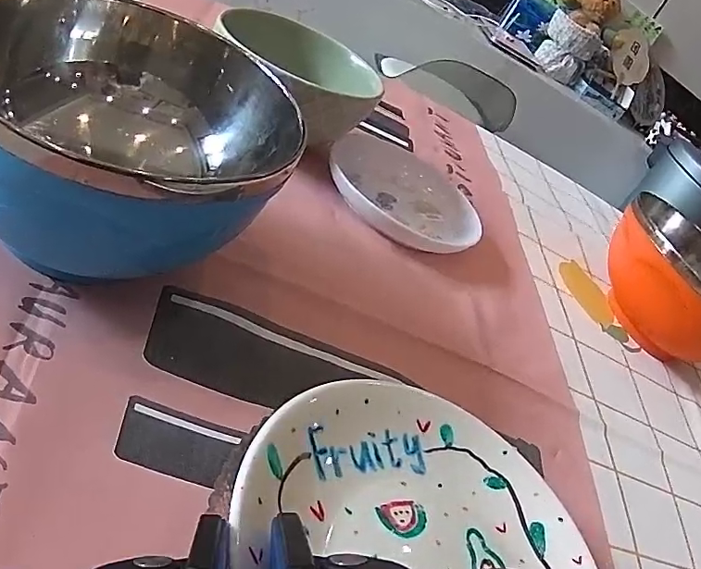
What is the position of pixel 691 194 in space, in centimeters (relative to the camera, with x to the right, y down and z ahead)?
(80.3, -22.7, 147.9)

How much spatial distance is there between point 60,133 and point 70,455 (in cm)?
11.2

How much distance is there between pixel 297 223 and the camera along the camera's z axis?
32.2 cm

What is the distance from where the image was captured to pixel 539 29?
5.511ft

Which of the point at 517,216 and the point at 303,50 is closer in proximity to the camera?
the point at 303,50

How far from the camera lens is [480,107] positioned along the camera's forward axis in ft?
4.289

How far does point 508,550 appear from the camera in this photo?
0.211m

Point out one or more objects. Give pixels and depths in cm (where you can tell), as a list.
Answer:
- green bowl (310,65)
- small white plate (407,194): 39.8 cm
- blue steel-lined bowl (106,185): 17.0 cm

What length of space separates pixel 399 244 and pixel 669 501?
0.195 m

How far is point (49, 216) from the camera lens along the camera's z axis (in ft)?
0.582

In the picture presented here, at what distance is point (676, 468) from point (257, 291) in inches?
10.00

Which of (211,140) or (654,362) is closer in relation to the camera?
(211,140)

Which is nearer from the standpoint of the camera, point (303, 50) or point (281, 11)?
point (303, 50)

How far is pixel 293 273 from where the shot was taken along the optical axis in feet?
0.956

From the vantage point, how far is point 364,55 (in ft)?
4.948

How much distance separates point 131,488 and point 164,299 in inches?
3.20

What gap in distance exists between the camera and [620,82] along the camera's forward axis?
167.9 cm

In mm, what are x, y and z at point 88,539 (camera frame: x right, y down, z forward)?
(-67, 65, 160)
